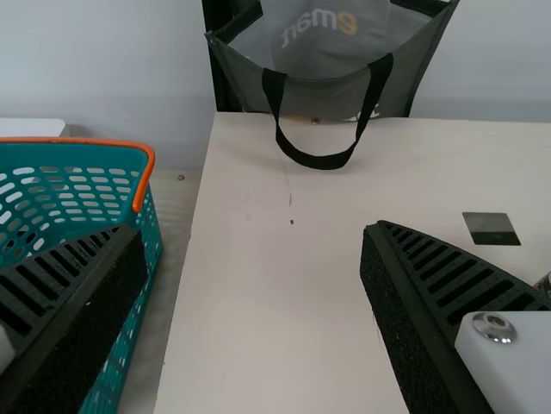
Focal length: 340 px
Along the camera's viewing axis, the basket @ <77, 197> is 53.5 centimeters out.
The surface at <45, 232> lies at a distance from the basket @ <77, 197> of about 9.0 centimeters.
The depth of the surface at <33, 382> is 6.1 centimeters.
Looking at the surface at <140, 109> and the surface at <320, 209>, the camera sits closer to the surface at <320, 209>.
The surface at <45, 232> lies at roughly 55.4 centimeters from the camera.
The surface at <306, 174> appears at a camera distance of 49.1 centimeters.
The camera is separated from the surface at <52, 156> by 47.8 centimeters.
